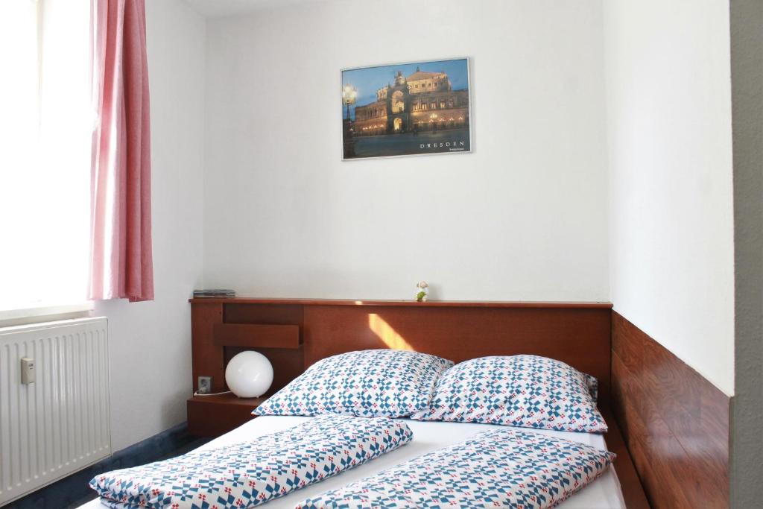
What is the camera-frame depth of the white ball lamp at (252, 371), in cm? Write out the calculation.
Opposite edges: (224, 374), (273, 374)
Actual span across the view ≈ 23.8 cm
Span in pixels = 273 - 224 = 49 px
Focal length ≈ 570 px
Distance from the camera = focal length * actual span / span in pixels = 570 * 23.8 / 49 = 276.9 cm
